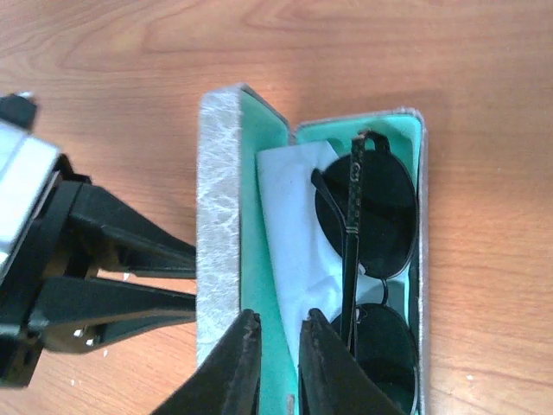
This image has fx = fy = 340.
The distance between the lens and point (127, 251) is 186 millimeters.
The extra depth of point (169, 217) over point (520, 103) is 94 millimeters.
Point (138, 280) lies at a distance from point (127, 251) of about 76 millimeters.
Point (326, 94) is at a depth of 188 millimeters.
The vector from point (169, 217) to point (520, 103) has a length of 213 millimeters.
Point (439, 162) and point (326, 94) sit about 70 millimeters from each other.
